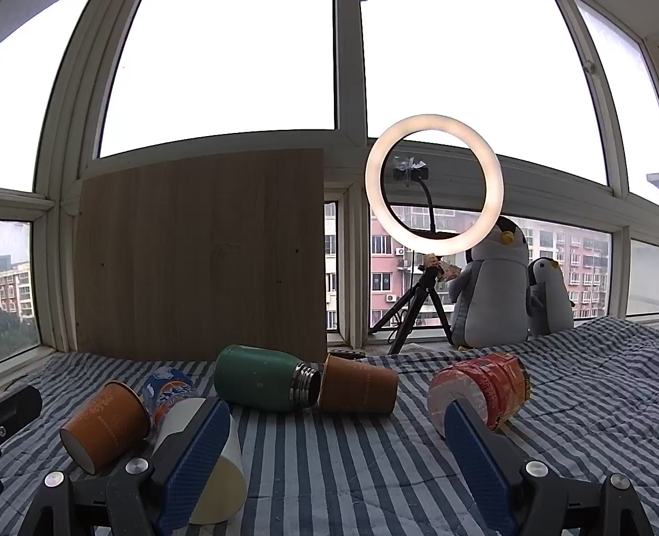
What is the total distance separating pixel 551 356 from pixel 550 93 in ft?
2.721

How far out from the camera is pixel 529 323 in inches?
25.59

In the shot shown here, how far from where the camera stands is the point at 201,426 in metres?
0.085

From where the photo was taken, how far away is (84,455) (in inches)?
7.47

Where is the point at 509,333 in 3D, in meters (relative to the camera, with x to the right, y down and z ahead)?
(0.378, 0.127, 0.587)

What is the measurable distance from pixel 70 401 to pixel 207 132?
601 millimetres

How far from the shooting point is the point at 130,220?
571 mm

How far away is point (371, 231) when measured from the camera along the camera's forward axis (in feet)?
2.322

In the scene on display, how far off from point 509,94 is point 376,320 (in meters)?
0.749

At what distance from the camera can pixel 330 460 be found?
0.864ft

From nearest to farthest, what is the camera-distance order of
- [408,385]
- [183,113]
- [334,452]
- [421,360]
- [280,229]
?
[334,452] < [408,385] < [421,360] < [280,229] < [183,113]

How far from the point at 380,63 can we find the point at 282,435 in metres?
0.805

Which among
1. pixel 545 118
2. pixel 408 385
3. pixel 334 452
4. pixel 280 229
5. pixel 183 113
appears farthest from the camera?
pixel 545 118

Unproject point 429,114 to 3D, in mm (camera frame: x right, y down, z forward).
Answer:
(167, -268, 489)

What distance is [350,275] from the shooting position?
26.22 inches

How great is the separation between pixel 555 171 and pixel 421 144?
42.8cm

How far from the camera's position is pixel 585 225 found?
72.0cm

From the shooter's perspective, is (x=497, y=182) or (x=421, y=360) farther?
(x=421, y=360)

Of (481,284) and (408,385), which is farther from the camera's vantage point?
(481,284)

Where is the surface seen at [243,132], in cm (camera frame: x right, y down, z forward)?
(-18.2, -29.5, 63.0)

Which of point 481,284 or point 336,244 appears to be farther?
point 336,244

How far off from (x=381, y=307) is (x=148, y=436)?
54.8cm

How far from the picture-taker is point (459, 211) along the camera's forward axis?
652 millimetres
